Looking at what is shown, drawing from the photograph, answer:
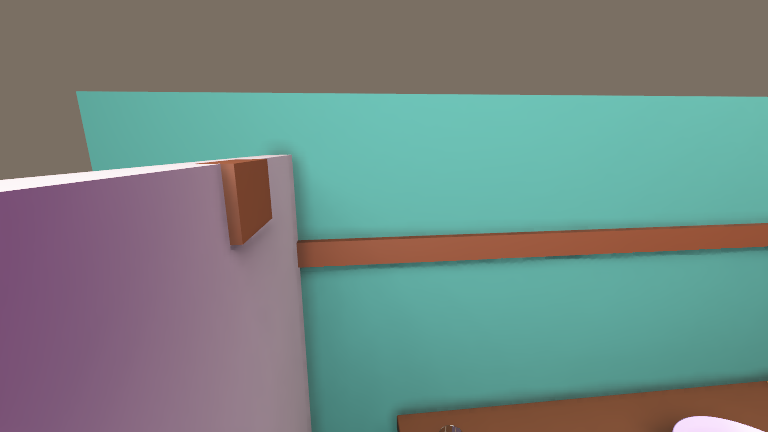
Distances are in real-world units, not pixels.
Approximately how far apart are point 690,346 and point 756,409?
22.7 cm

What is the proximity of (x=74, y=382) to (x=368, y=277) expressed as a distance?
74.3cm

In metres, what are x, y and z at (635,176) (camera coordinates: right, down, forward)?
(0.739, -0.116, 0.913)

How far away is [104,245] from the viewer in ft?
0.63

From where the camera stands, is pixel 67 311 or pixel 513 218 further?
pixel 513 218

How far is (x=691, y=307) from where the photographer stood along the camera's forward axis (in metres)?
1.04

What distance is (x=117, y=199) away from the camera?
0.20 meters

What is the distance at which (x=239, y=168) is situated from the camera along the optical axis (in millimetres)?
385

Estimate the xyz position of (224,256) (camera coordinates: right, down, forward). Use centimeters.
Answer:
(-18.9, 4.8, 36.9)

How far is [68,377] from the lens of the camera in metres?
0.17

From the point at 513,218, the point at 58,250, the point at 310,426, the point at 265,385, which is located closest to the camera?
the point at 58,250

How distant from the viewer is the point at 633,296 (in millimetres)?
1003

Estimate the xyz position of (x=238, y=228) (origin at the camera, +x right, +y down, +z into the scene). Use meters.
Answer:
(-0.179, 0.015, 0.383)

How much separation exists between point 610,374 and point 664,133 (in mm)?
798

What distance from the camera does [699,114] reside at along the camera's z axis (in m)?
0.89

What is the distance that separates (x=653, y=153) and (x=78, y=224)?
121.6 cm

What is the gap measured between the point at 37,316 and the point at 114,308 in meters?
0.05

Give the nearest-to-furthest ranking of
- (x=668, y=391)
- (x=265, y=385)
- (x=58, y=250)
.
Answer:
(x=58, y=250), (x=265, y=385), (x=668, y=391)

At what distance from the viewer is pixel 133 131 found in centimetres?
75.3

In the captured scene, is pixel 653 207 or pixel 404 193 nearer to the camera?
pixel 404 193

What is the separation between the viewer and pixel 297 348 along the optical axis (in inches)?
31.46

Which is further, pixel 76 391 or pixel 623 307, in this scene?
pixel 623 307

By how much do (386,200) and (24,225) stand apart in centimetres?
73.0
